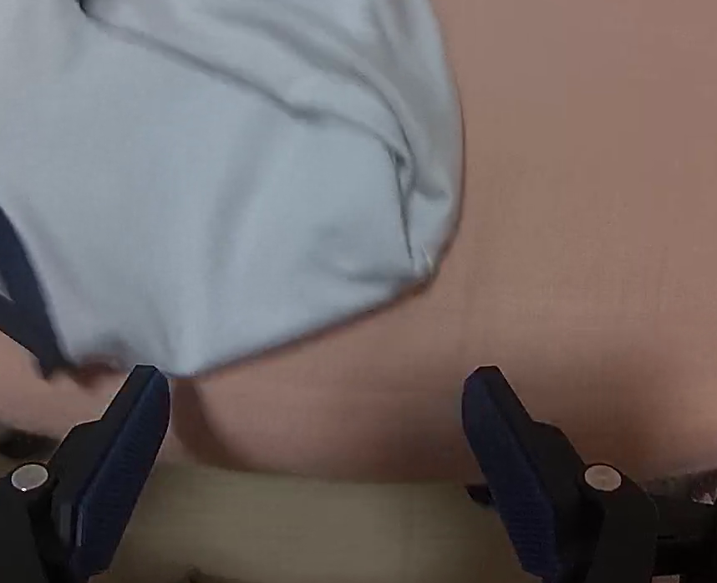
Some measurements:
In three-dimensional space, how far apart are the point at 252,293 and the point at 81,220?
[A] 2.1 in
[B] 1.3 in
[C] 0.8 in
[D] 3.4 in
[A] 2.1 in
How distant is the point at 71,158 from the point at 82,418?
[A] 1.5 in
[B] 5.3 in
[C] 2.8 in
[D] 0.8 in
[C] 2.8 in
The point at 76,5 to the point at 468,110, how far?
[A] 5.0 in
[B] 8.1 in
[A] 5.0 in
